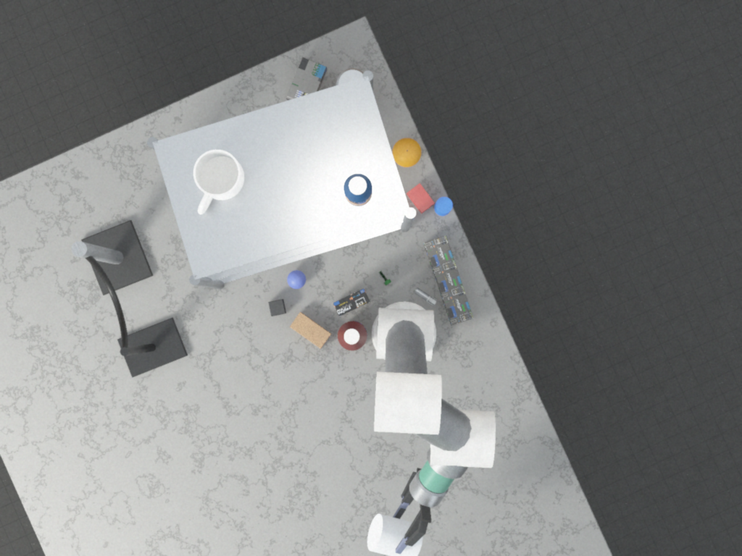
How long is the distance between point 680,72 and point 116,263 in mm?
1649

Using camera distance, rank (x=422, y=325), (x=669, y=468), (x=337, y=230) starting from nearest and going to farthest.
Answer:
1. (x=337, y=230)
2. (x=422, y=325)
3. (x=669, y=468)

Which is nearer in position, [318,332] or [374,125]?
[374,125]

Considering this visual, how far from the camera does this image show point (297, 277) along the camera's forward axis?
9.618ft

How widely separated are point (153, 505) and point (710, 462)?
5.040ft

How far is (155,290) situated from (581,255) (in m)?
1.25

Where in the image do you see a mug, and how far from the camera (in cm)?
(217, 177), 254.8 cm

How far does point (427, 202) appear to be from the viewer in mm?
2945

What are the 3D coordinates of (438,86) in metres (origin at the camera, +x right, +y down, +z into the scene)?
(0.180, -0.509, 3.704)

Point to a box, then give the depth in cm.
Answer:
(310, 330), 294.2 cm

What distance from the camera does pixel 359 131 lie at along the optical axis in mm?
2554

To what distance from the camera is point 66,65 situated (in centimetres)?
370.6

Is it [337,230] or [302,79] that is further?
[302,79]

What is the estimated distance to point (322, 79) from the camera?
2.97 metres

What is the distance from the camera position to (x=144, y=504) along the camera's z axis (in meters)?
2.96

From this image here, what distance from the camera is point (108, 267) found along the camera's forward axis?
9.700 feet

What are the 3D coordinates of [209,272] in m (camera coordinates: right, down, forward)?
(-0.294, -0.010, 2.547)

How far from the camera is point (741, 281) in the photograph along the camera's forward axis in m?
3.69

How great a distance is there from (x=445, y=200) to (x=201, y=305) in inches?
22.25
